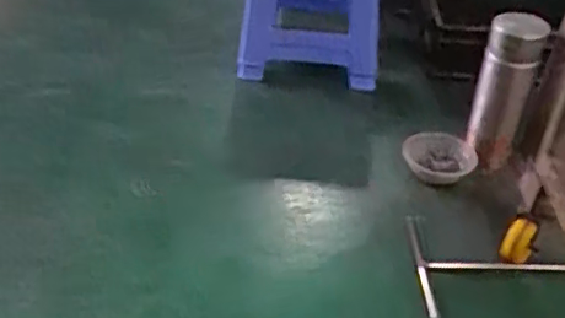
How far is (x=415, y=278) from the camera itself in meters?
0.968

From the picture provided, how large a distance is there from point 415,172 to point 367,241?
0.167 m

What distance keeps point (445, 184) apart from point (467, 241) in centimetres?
10.7

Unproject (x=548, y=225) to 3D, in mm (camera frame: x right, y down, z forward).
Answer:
(366, 91, 968)

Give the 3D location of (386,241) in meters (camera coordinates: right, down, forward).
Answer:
(0.156, 0.124, 1.054)

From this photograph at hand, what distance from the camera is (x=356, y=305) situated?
92.3cm

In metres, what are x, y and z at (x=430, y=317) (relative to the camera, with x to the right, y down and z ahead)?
(0.191, 0.204, 0.905)

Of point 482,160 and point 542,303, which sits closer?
point 542,303

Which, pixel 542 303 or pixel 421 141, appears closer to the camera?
pixel 542 303

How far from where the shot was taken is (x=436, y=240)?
45.99 inches

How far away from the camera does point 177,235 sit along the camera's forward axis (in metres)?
1.135

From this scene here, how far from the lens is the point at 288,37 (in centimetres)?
134.5

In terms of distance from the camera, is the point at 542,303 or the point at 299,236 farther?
the point at 299,236

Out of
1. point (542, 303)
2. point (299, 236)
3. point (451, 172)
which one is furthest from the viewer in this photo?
point (451, 172)

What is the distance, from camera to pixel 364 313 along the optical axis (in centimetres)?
90.9

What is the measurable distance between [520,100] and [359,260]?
403 mm

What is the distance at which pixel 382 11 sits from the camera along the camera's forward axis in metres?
1.574

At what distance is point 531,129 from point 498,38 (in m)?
0.166

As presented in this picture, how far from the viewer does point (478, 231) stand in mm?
1171

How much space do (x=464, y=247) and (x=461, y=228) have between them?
34 mm

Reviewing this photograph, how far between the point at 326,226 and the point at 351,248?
5.9 centimetres

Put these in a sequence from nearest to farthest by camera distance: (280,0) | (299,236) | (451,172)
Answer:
(299,236) → (451,172) → (280,0)

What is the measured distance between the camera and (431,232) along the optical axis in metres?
1.164
